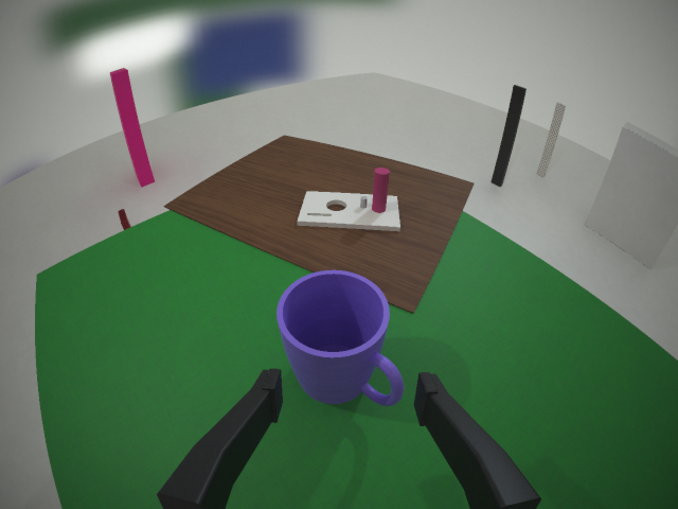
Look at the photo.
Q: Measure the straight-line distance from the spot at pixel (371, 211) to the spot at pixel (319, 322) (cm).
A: 25
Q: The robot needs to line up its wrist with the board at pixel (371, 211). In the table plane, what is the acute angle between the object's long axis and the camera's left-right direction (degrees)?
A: 5
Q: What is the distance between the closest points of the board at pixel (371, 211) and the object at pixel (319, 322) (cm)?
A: 20
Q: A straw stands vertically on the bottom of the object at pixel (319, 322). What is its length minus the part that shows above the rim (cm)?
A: 10
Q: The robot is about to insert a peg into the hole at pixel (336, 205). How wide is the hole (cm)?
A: 3
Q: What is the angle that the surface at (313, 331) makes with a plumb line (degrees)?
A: 6
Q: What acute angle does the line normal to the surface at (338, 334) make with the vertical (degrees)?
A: 82
